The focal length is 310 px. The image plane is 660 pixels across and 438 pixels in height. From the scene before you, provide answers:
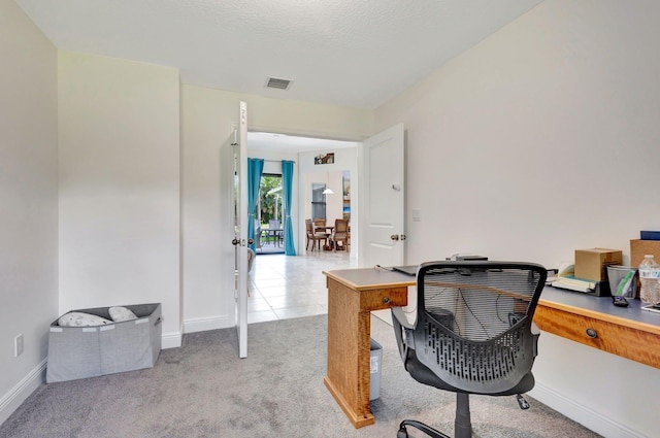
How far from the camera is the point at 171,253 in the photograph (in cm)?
280

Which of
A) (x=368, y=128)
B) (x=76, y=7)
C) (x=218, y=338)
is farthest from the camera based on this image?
(x=368, y=128)

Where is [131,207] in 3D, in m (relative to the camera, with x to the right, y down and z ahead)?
(-1.70, -0.10, 2.68)

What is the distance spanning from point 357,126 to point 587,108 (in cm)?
244

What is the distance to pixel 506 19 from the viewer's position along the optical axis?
2.10m

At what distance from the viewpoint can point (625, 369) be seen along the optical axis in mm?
1564

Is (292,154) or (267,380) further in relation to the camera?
(292,154)

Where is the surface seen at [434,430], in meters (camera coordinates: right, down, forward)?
(0.52, 1.05, 1.55)

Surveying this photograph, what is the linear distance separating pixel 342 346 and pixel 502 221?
142 centimetres

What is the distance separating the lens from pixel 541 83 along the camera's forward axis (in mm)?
1960

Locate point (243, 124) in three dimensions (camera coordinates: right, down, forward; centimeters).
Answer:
(-70, -77, 253)

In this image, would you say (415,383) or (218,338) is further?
(218,338)

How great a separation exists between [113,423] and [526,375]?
215 centimetres

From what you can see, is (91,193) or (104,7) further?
(91,193)

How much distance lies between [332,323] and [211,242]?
1748 millimetres

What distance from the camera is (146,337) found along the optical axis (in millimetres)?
2393

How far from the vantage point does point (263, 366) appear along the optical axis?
245cm

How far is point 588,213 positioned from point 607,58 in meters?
0.82

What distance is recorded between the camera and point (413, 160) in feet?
10.4

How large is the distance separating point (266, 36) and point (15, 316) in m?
2.47

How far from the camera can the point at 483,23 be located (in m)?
2.14

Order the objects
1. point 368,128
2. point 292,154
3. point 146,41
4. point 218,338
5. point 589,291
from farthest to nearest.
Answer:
point 292,154 → point 368,128 → point 218,338 → point 146,41 → point 589,291

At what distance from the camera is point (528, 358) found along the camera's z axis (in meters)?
1.26
